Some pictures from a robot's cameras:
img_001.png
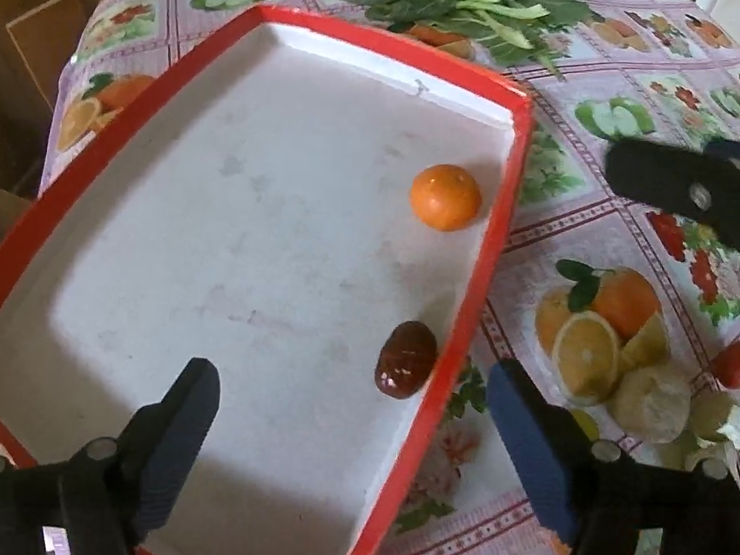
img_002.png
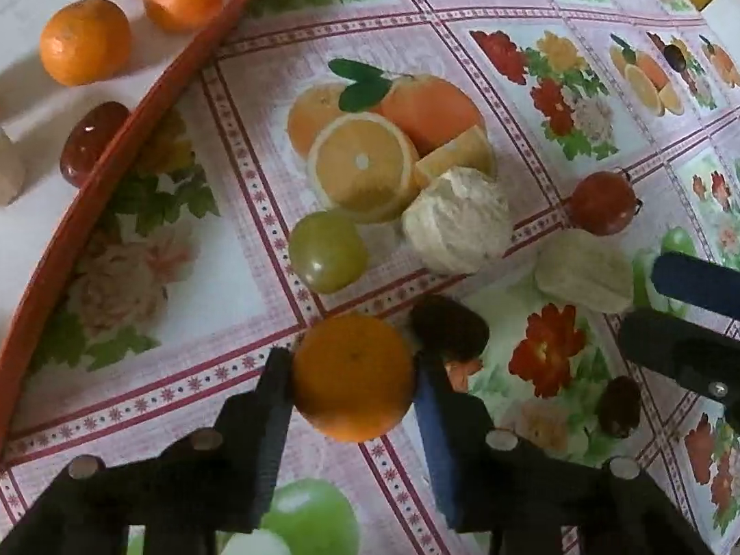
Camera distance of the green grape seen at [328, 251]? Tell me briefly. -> Depth: 0.123 m.
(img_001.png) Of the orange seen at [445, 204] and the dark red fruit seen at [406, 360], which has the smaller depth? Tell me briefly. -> The dark red fruit, it seems.
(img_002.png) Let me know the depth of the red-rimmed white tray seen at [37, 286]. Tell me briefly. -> Somewhere near 0.085 m.
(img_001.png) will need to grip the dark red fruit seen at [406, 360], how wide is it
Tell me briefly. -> Close to 0.021 m.
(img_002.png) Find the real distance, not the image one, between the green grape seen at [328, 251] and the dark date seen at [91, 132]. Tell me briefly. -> Around 0.084 m, point to point.
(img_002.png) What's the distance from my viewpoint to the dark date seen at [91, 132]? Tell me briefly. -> I'd say 0.109 m.
